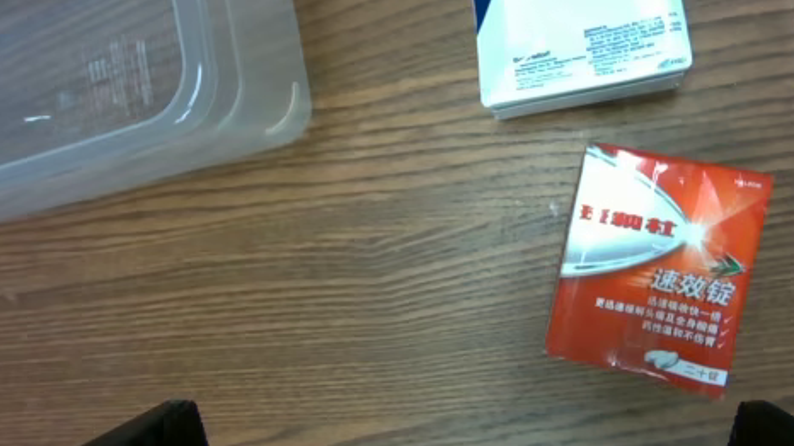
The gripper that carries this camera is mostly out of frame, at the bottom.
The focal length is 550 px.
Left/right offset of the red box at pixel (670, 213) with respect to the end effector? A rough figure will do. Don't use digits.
Right eight centimetres.
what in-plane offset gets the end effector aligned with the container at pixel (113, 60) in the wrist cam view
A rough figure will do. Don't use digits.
Left nineteen centimetres, up three centimetres.
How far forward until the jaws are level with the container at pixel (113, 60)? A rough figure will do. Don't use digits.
Twenty-four centimetres.
